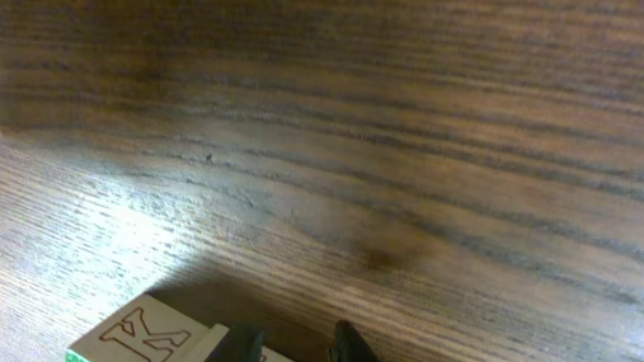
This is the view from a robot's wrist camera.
Which object, the spot at column 38, row 48 or the spot at column 352, row 344, has more distance to the camera?
Answer: the spot at column 38, row 48
Which object, the spot at column 263, row 274 or the spot at column 487, row 229, has more distance to the camera?
Answer: the spot at column 263, row 274
How far does the spot at column 388, row 288 lie from the point of view of this shot in centimeters?
Answer: 10.4 centimeters
Work out how far the spot at column 343, row 241 is from the camera's viewpoint. I need it in centimeters.
Answer: 10.5 centimeters
Give the depth of the spot at column 515, row 319 relative to the camera. I need it in centimeters.
Answer: 9.6 centimeters
